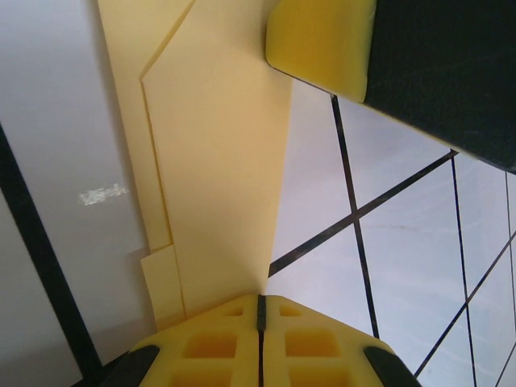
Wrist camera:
Question: On the wrist camera, does the arm need to shift up or down to be pointed dead at the pale yellow paper at 219,104?
A) down
B) up
Answer: B)

Question: Looking at the gripper, is the pale yellow paper at 219,104 off to its left or its right?
A) right
B) left
Answer: B)

